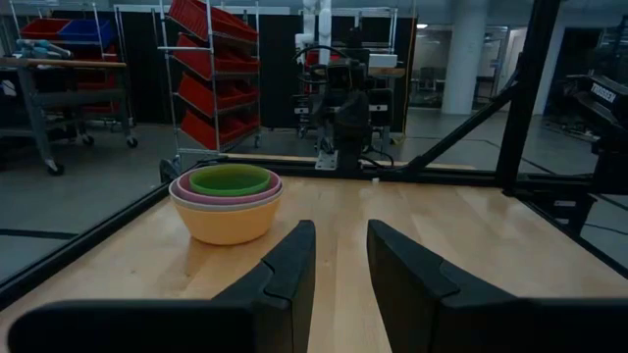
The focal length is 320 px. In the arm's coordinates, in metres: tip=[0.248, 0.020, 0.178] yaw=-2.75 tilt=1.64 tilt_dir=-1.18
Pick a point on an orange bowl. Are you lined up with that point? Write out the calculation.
Orange bowl: at (232, 226)
Going straight down, the gripper lands: below the picture
Error right in the picture ≈ -0.124 m
Error up in the picture ≈ 0.314 m
Picture right, in the arm's axes = (cos(yaw), sin(yaw)) = (cos(-2.75), sin(-2.75)) = (-0.924, -0.382)
Picture up, in the arm's axes = (-sin(yaw), cos(yaw)) = (0.382, -0.924)
Move = error right · picture right + error up · picture up = -0.124 · (-0.924, -0.382) + 0.314 · (0.382, -0.924) = (0.235, -0.243) m
New position = tip + move = (0.248, 0.020) + (0.235, -0.243) = (0.483, -0.223) m
Distance to move = √(0.235² + (-0.243)²) = 0.338 m
Lined up (within 0.02 m)? 0.338 ≥ 0.02, so no
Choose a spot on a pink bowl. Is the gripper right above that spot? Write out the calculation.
Pink bowl: at (190, 196)
Going straight down, the gripper lands: below the picture
Error right in the picture ≈ -0.179 m
Error up in the picture ≈ 0.313 m
Picture right, in the arm's axes = (cos(yaw), sin(yaw)) = (cos(-2.75), sin(-2.75)) = (-0.924, -0.382)
Picture up, in the arm's axes = (-sin(yaw), cos(yaw)) = (0.382, -0.924)
Move = error right · picture right + error up · picture up = -0.179 · (-0.924, -0.382) + 0.313 · (0.382, -0.924) = (0.285, -0.221) m
New position = tip + move = (0.248, 0.020) + (0.285, -0.221) = (0.533, -0.201) m
Distance to move = √(0.285² + (-0.221)²) = 0.361 m
Lined up (within 0.02 m)? 0.361 ≥ 0.02, so no
